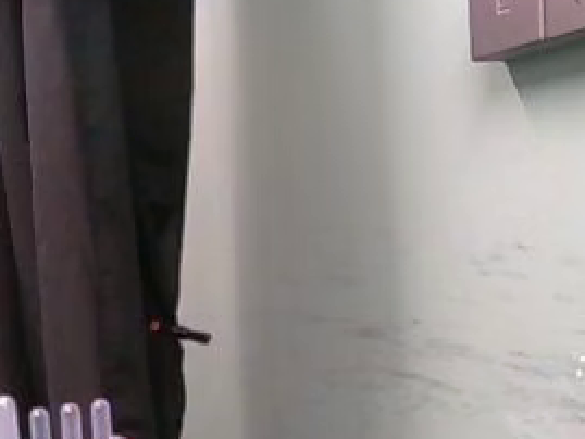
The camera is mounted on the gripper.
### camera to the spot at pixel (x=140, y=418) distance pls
95.4 centimetres.

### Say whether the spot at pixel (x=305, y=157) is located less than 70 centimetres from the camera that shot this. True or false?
False.

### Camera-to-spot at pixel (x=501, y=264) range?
87.1 centimetres.

